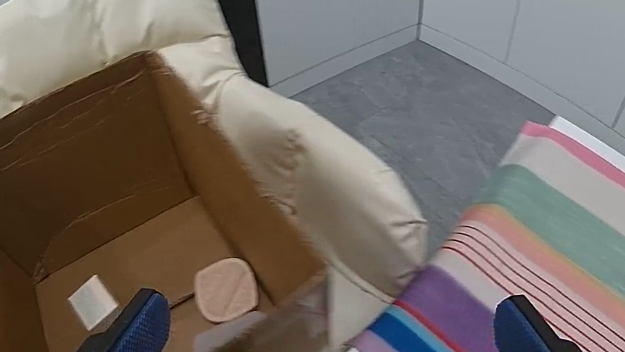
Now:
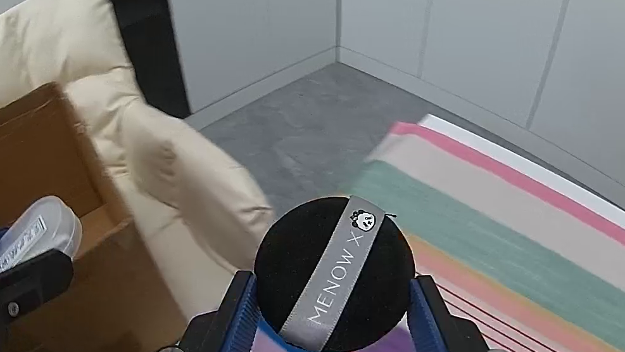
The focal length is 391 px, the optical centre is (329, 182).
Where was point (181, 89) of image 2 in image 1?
[260, 60]
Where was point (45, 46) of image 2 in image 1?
[124, 7]
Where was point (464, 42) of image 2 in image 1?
[556, 33]
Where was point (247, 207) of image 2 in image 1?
[402, 221]
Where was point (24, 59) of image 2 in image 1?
[97, 22]
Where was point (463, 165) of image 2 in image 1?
[599, 178]
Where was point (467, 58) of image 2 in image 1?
[558, 49]
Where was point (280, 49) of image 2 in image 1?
[363, 24]
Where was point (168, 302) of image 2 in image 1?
[323, 347]
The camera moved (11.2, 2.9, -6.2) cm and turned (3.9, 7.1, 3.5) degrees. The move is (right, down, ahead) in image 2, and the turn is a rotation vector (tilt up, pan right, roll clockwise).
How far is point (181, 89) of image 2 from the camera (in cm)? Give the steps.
Match in image 1: (260, 60)
Lens distortion: too large to triangulate
Estimated depth ≈ 121.3 cm
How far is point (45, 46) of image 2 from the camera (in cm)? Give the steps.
Match in image 1: (124, 7)
Lens distortion: too large to triangulate
Estimated depth ≈ 47.7 cm
